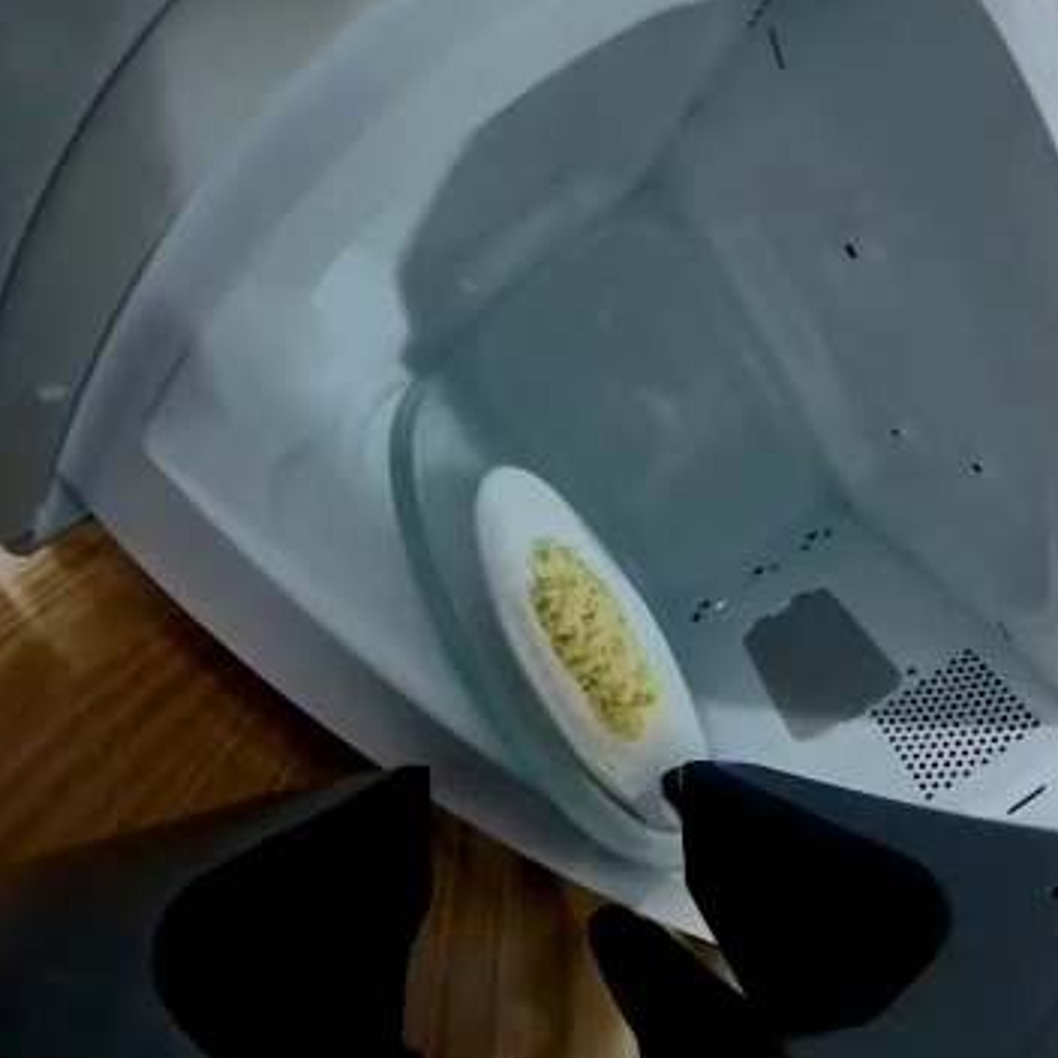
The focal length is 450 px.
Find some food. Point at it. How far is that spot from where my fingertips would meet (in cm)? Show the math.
Where the fingertips would meet: at (587, 758), depth ≈ 11.0 cm
Food: at (572, 599), depth ≈ 17.2 cm
Ahead = object depth - fingertip depth = 17.2 - 11.0 = 6.2 cm
Right of the fingertips ≈ -0.2 cm
Down from the fingertips ≈ -3.4 cm
Straight-line distance = √(ahead² + right² + down²) = √(6.2² + (-0.2)² + (-3.4)²) = 7.1 cm
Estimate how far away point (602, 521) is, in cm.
33.9
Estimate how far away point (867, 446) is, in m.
0.250
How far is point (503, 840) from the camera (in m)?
0.132
